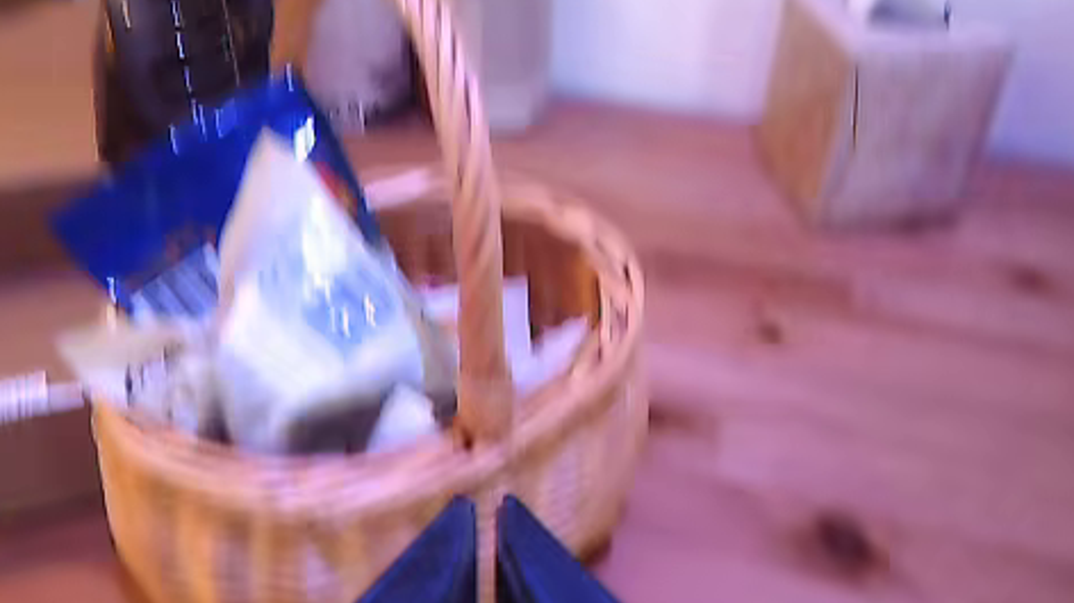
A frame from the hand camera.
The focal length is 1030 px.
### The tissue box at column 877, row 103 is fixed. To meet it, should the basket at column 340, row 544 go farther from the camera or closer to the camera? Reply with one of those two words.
Farther.

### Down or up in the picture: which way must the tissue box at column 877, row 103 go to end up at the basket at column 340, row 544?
Down.

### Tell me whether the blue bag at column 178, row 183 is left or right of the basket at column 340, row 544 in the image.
Left.

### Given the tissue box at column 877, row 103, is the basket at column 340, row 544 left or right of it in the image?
Left.

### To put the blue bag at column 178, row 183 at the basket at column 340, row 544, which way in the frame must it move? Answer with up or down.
Down.

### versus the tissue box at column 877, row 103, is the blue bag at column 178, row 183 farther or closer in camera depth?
Closer.

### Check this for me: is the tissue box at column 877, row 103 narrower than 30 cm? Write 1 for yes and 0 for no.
1

